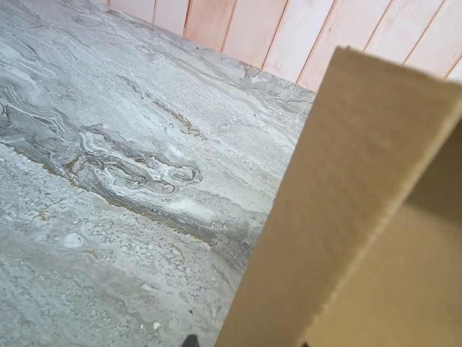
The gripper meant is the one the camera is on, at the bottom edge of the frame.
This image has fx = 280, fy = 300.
The box at x=404, y=148 — depth, in inches?
Answer: Estimated at 2.1 inches.
How much should the hand move in the plane at right angles to the fingers to point right at the box at x=404, y=148, in inches?
Answer: Correction is 1.2 inches to the right and 2.7 inches up.
